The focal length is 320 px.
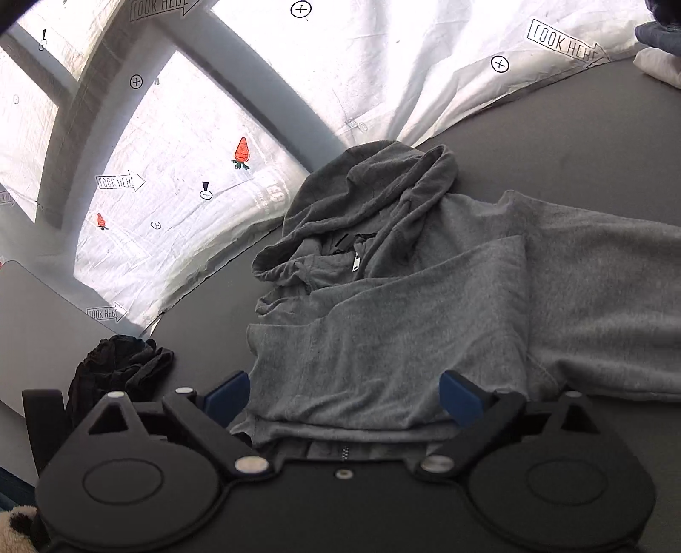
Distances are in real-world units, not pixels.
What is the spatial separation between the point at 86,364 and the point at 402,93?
0.801 metres

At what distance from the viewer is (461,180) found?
0.313m

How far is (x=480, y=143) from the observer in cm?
32.8

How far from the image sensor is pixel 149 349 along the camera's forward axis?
634 mm

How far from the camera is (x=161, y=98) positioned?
0.377 meters

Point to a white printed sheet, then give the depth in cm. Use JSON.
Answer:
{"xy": [383, 64], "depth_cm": 34.7}

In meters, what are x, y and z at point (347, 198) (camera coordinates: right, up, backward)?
(-0.001, 0.131, -0.411)

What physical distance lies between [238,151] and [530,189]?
0.452m

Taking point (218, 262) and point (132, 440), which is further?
point (218, 262)

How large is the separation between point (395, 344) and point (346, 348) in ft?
0.138

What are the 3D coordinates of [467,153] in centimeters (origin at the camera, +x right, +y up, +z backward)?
(14.2, 16.9, -33.2)

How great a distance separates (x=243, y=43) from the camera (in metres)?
0.319

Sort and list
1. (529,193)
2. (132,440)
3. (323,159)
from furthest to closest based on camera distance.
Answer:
(323,159) → (529,193) → (132,440)

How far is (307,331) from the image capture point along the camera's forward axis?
304 mm

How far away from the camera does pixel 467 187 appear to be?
0.301 m

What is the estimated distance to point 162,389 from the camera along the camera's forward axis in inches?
20.80

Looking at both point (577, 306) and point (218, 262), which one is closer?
point (577, 306)

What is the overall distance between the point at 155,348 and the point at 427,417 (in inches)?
29.05
